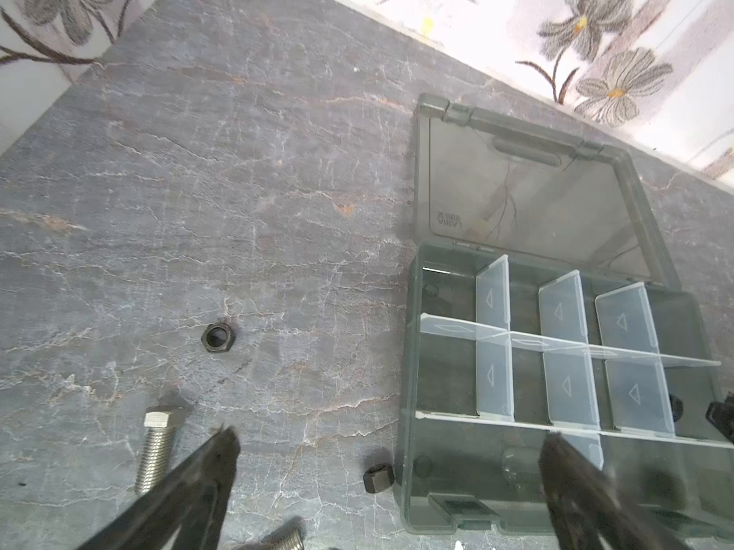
### If I'm looking through this camera, how far away is the silver bolt at pixel [157, 447], in inches? Format: JSON
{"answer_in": 8}

### The silver bolt at pixel [157, 447] sideways from the fingers: how far, in inches? Format: JSON Use signs: + is right.
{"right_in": -6}

